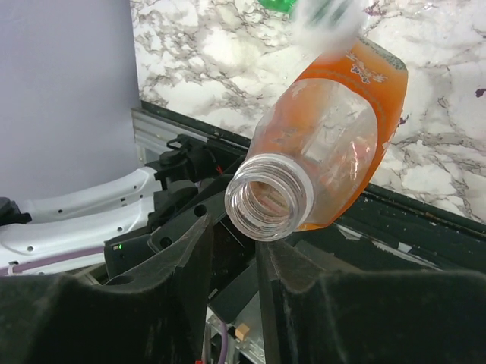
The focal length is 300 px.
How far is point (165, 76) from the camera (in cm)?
63.5
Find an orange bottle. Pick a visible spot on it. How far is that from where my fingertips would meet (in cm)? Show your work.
Where the fingertips would meet: at (233, 223), depth ≈ 14.9 cm
Orange bottle: at (317, 148), depth ≈ 11.7 cm
Forward = object depth − fingertip depth = 11.7 − 14.9 = -3.2 cm
Right of the fingertips ≈ 3.4 cm
Down from the fingertips ≈ -3.4 cm
Straight-line distance = √(forward² + right² + down²) = √((-3.2)² + 3.4² + (-3.4)²) = 5.8 cm
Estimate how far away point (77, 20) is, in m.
0.599
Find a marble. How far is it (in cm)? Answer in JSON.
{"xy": [216, 60], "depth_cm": 52.5}
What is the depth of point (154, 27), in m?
0.604
